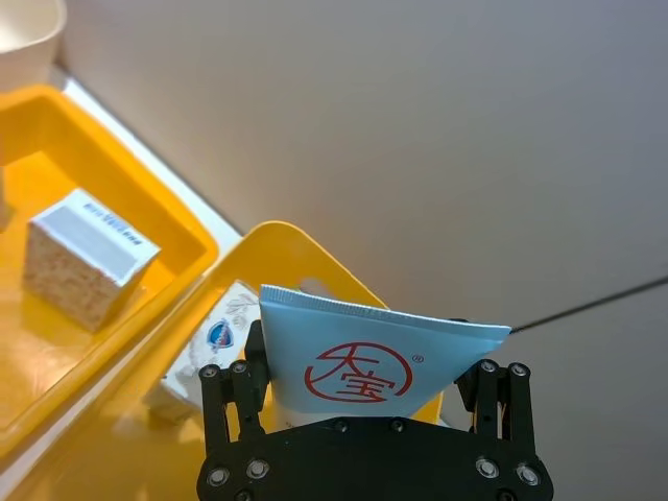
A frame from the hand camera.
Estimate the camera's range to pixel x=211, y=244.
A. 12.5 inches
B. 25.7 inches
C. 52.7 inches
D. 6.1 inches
A
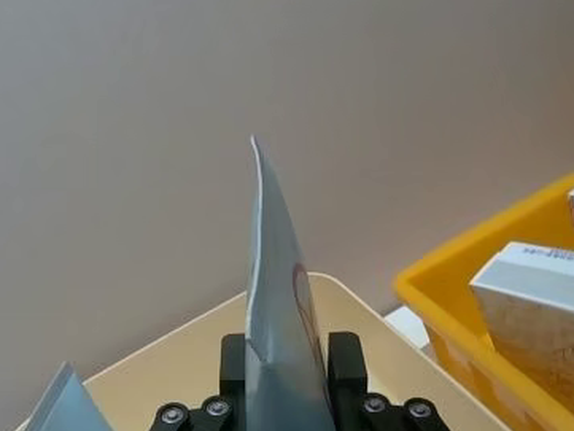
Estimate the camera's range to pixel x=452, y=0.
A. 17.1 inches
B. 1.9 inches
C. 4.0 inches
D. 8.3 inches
A
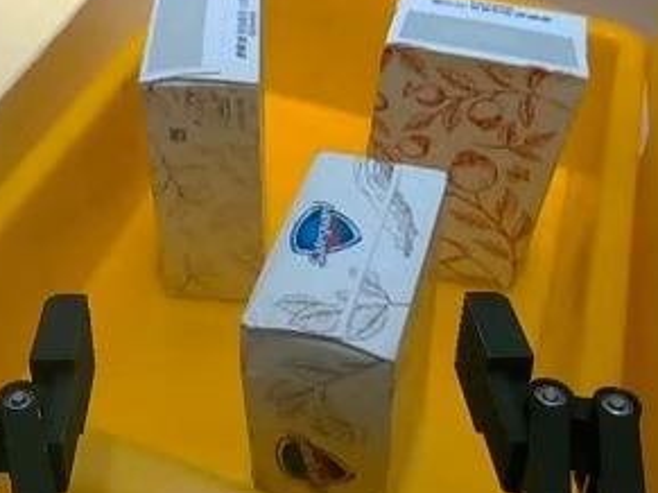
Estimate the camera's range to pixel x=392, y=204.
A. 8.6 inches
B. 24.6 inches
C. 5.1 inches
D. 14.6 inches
A
